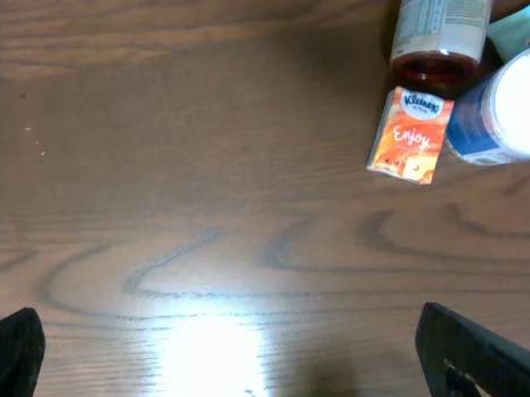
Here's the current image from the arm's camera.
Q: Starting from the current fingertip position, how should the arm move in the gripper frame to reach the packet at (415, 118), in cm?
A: right 16.0, up 0.8 and forward 24.1
